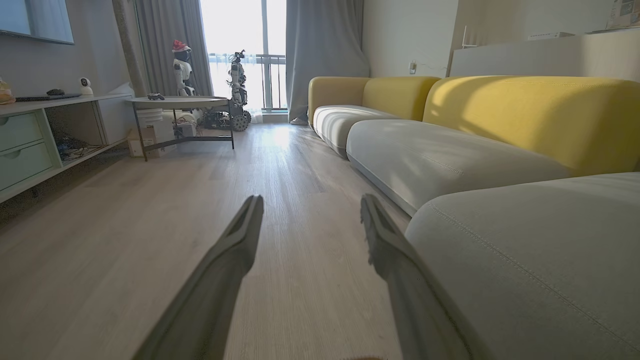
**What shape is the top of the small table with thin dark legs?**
The tabletop is round.

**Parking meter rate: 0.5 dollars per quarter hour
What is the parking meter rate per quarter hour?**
0.5 dollars

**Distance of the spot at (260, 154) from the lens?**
About 2.14 metres

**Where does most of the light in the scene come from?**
Most of the light is bright daylight coming through the window at the far end.

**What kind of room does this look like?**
It looks like a living room with a long sofa and a wooden floor.

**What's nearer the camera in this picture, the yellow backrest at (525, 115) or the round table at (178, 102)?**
The yellow backrest

